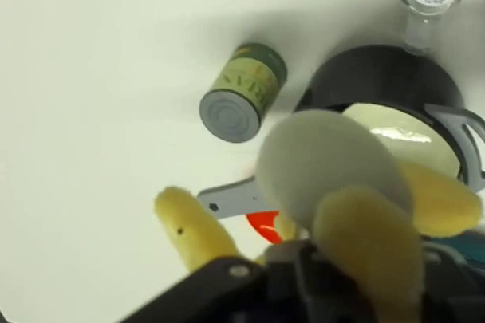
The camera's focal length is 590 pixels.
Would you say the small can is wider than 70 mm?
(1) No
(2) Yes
(1)
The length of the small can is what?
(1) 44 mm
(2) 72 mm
(2)
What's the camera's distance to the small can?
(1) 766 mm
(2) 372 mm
(2)
